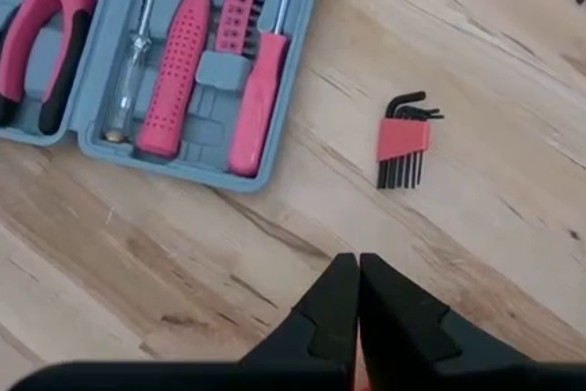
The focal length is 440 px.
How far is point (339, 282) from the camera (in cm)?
8.6
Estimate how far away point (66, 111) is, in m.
0.272
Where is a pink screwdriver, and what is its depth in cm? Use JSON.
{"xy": [159, 140], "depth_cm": 26.8}
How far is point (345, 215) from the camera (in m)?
0.280
